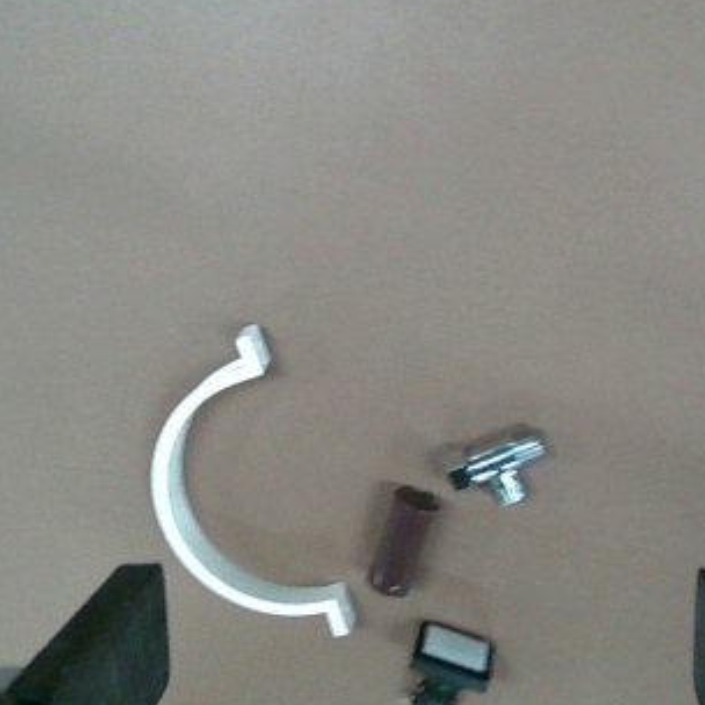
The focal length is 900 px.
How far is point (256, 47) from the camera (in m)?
0.523
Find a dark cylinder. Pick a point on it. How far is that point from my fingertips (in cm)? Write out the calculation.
Where the fingertips would meet: at (431, 618), depth ≈ 16.4 cm
Dark cylinder: at (395, 564), depth ≈ 54.3 cm
Ahead = object depth − fingertip depth = 54.3 − 16.4 = 37.9 cm
Right of the fingertips ≈ -4.5 cm
Down from the fingertips ≈ 11.1 cm
Distance = √(ahead² + right² + down²) = √(37.9² + (-4.5)² + 11.1²) = 39.7 cm
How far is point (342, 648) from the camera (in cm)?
58.1
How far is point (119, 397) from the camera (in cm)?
56.1
